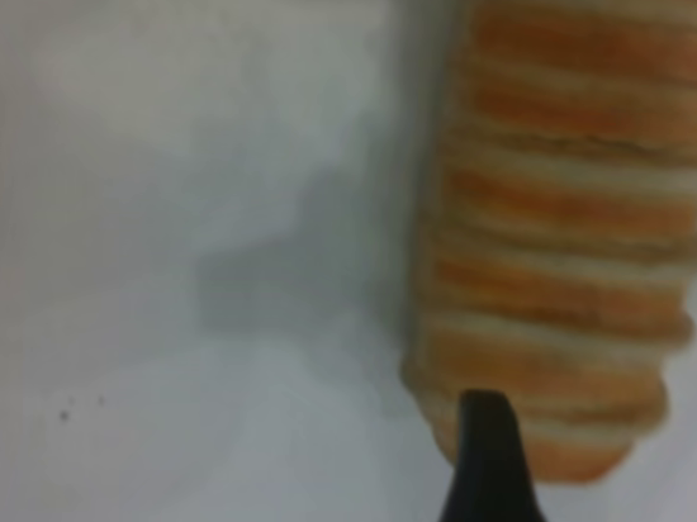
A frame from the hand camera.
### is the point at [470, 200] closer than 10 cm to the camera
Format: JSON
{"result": false}

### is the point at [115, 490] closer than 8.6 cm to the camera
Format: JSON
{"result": false}

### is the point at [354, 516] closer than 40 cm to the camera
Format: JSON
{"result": true}

